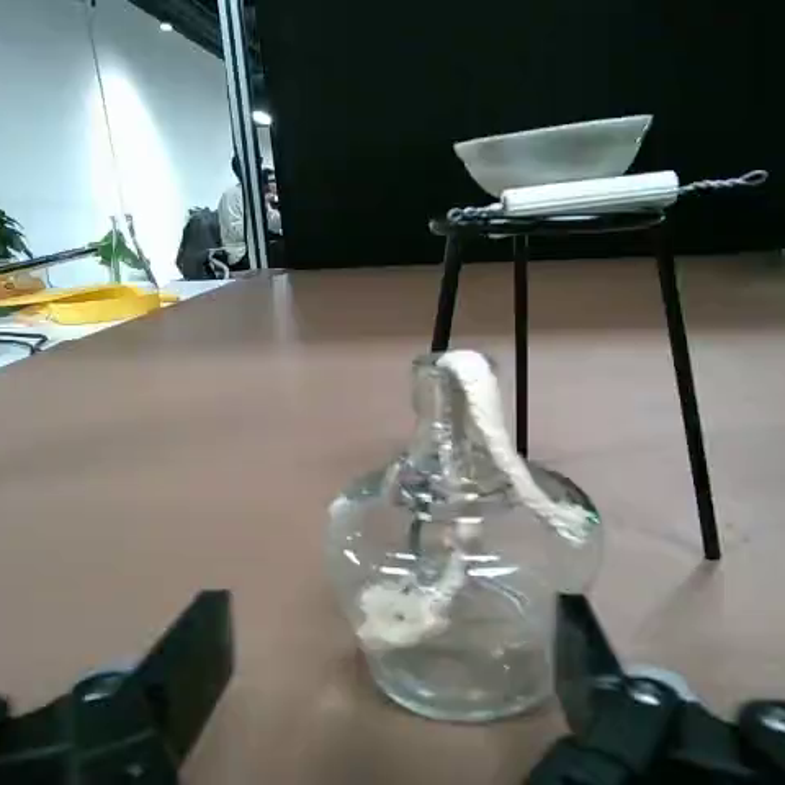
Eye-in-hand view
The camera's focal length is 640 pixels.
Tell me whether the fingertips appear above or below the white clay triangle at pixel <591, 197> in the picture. Below.
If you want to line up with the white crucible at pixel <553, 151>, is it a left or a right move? Right.
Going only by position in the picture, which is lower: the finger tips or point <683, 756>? Point <683, 756>.
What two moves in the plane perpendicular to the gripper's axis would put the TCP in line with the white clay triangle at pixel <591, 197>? Right 5.7 centimetres / up 10.8 centimetres.
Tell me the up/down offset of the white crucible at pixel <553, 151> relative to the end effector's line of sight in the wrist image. Up 12.1 centimetres.
